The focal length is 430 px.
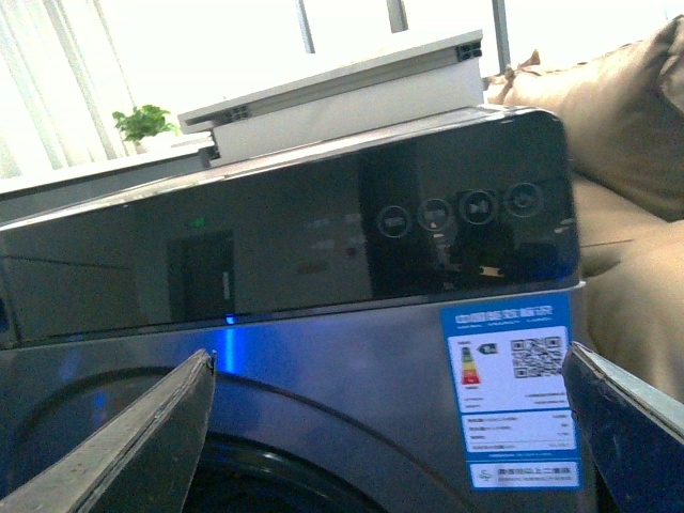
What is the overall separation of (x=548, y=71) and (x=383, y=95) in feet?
1.567

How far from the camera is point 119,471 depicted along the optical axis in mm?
65

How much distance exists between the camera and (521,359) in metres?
0.244

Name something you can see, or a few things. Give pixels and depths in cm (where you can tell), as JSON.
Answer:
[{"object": "small potted plant", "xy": [144, 122]}, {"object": "beige sofa", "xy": [631, 160]}, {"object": "blue-white label", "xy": [513, 397], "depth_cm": 25.1}, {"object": "white slab", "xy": [342, 96], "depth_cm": 73.8}]

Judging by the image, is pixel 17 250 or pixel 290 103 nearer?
pixel 17 250

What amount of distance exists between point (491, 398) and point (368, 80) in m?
0.605

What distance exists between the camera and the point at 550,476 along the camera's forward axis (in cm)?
26.1

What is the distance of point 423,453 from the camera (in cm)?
27.6

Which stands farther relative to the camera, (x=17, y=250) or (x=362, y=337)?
(x=17, y=250)

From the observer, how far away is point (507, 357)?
0.246 m

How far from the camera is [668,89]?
1.935 ft

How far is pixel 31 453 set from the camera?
1.230 feet

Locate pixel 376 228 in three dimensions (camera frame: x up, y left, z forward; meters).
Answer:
(0.019, -0.020, 0.248)

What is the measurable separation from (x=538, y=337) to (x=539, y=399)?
0.129ft

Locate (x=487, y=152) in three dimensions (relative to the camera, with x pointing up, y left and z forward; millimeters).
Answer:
(58, -77, 224)

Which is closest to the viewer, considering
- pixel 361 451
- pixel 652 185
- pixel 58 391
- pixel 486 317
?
pixel 486 317

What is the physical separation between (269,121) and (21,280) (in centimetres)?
54.3

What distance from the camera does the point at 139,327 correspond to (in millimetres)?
310
